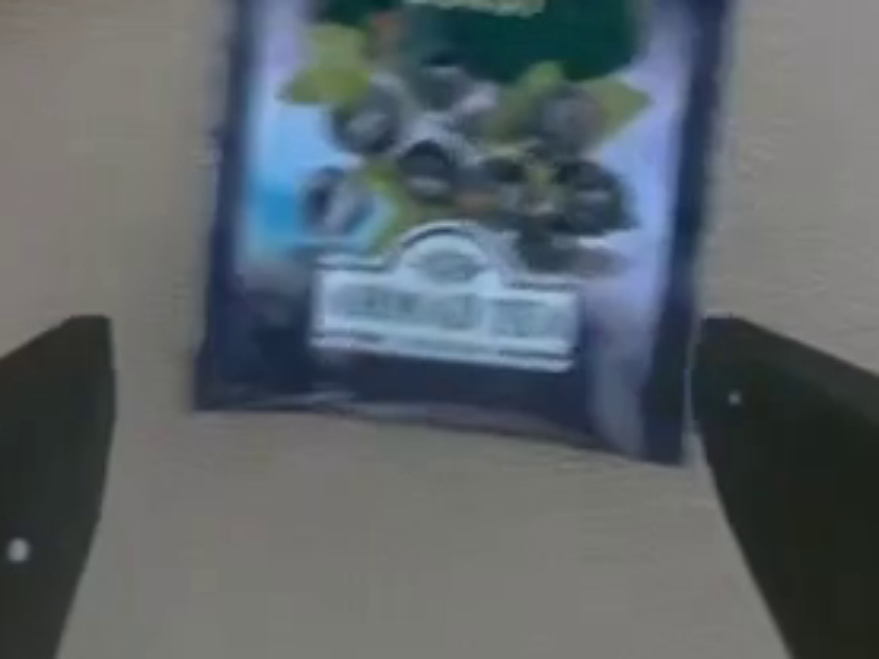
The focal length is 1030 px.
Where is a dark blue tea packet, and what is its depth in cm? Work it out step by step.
Position in the image: (469, 160)
Edges: (223, 118), (708, 168)
Size in pixels = sqrt((708 - 223)^2 + (168 - 118)^2) = 488 px
Actual size ≈ 6.3 cm
Depth = focal length * actual size / size in pixels = 1030 * 6.3 / 488 = 13.3 cm
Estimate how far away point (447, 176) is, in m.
0.132
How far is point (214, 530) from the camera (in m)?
0.140
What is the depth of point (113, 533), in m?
0.141
